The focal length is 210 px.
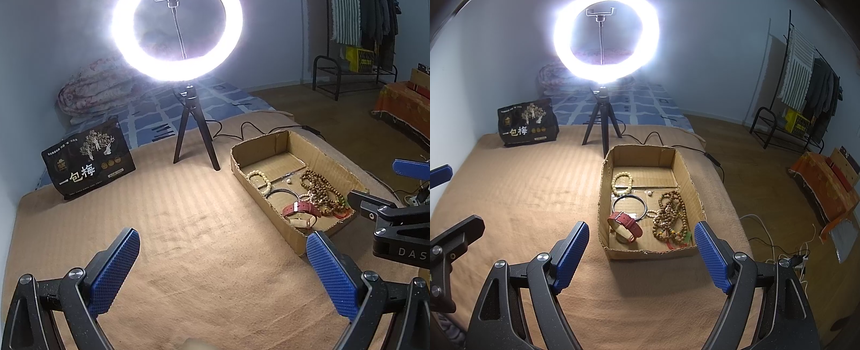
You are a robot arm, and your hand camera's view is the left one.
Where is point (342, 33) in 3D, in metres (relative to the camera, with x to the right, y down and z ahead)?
(1.152, -1.289, 1.276)

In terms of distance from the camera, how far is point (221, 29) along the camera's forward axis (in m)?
0.341

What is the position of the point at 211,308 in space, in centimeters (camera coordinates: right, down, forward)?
(-0.6, 19.0, 24.8)

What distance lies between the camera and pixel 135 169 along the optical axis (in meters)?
0.527

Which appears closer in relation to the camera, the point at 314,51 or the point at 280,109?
the point at 280,109

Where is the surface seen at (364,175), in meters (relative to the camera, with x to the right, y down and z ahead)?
(0.365, 0.001, 0.406)

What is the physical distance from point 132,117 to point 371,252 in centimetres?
96.8

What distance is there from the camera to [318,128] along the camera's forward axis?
1.223m

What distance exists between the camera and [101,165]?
469 mm

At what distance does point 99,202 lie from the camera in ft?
1.455

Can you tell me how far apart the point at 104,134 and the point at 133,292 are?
370 millimetres

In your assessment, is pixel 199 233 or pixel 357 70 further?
pixel 357 70

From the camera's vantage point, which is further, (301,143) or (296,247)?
(301,143)

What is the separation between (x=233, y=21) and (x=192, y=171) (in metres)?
0.353

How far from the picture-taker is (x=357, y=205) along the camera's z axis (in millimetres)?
148

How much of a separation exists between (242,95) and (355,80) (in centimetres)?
211.9

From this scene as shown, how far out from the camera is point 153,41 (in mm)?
334

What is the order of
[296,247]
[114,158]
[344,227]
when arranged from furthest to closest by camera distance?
[114,158] > [344,227] > [296,247]

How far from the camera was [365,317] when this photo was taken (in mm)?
38

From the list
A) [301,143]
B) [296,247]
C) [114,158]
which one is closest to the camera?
[296,247]

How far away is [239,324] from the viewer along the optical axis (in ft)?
0.733

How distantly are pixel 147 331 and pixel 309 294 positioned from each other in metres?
0.241

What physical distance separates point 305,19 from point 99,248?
2369 mm
